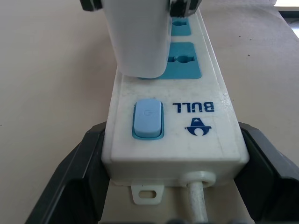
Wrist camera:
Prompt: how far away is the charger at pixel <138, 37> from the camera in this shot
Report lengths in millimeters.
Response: 70

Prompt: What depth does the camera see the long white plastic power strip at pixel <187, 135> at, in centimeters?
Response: 7.5

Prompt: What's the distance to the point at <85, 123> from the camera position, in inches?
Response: 4.5

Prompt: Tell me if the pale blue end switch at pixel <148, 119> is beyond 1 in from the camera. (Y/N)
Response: Y

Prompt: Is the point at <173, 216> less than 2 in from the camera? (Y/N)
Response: N

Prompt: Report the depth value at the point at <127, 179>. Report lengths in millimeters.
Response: 82

